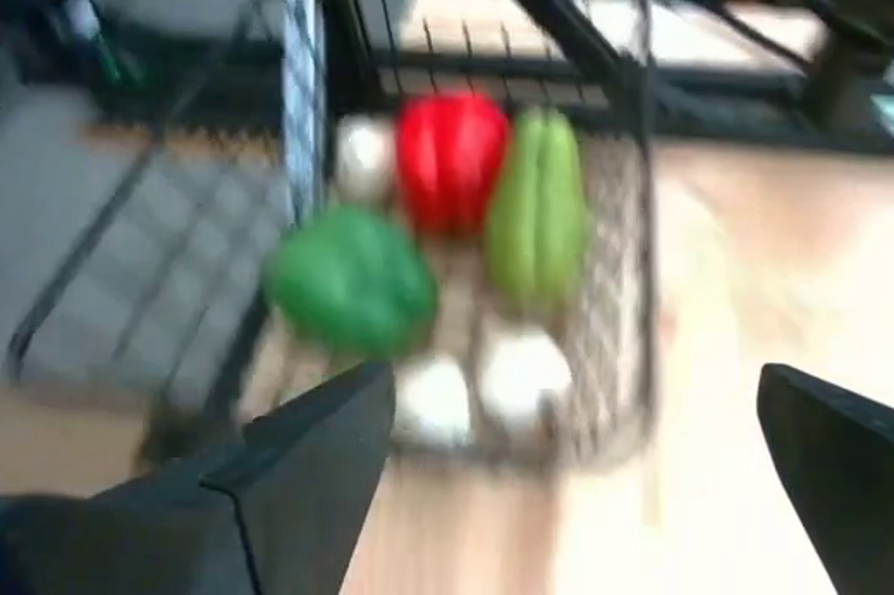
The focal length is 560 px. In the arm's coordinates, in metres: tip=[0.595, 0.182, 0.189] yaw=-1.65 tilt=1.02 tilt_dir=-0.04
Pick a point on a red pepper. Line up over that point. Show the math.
Red pepper: at (451, 157)
Going straight down, the gripper lands at: (582, 574)
Offset right in the image ≈ -0.063 m
Offset up in the image ≈ 0.197 m
Image right, in the arm's axes = (cos(yaw), sin(yaw)) = (cos(-1.65), sin(-1.65)) = (-0.079, -0.997)
Image up, in the arm's axes = (-sin(yaw), cos(yaw)) = (0.997, -0.079)
Move = offset right × image right + offset up × image up = -0.063 × (-0.079, -0.997) + 0.197 × (0.997, -0.079) = (0.201, 0.047) m
Goal = tip + move = (0.595, 0.182) + (0.201, 0.047) = (0.796, 0.229) m
Distance to move = √(0.201² + 0.047²) = 0.206 m
Lined up to begin with (within 0.02 m)? 0.206 ≥ 0.02, so no
